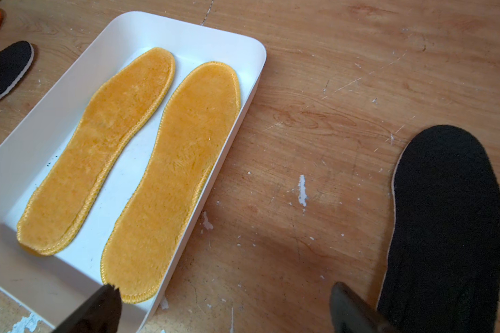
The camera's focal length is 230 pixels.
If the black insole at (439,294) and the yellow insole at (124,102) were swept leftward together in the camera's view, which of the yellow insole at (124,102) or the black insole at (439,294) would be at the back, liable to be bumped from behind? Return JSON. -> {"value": "the black insole"}
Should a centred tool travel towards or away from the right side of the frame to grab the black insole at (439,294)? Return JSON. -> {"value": "towards"}
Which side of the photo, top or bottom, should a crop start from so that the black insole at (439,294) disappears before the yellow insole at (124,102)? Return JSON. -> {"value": "bottom"}
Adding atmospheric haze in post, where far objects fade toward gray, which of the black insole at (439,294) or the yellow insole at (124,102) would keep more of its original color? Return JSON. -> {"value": "the black insole"}
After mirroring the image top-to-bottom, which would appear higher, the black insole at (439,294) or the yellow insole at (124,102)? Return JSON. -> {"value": "the black insole"}
